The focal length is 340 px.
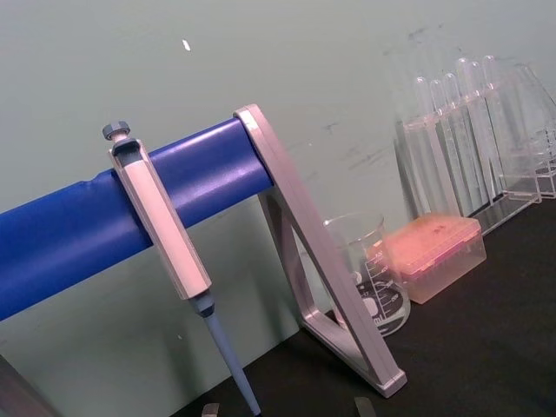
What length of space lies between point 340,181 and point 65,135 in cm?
36.7

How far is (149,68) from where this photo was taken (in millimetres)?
410

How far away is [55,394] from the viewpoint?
1.306 feet

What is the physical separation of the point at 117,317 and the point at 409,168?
1.599 feet

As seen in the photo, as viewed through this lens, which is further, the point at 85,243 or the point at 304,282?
the point at 304,282

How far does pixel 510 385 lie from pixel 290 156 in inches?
13.76

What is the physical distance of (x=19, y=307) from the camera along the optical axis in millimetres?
236

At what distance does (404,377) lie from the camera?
33.6 cm

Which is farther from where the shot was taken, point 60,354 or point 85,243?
point 60,354

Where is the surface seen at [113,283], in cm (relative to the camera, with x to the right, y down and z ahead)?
(-20.1, 9.7, 41.3)

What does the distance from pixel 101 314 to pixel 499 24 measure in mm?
815

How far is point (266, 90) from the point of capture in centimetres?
46.9

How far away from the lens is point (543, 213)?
1.714 feet

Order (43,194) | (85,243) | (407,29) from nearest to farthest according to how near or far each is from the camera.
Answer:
(85,243), (43,194), (407,29)

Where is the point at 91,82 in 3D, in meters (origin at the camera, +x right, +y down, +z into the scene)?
(-0.214, -0.138, 0.387)

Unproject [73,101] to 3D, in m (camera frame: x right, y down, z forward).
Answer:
(-0.232, -0.115, 0.382)

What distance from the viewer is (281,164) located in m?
0.301

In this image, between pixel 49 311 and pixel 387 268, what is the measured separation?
391mm

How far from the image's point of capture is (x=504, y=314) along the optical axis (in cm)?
37.1

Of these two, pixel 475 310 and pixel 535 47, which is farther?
pixel 535 47

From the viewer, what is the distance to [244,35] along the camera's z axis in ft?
1.483

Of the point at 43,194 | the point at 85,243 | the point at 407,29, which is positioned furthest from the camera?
the point at 407,29

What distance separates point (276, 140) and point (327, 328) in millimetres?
268
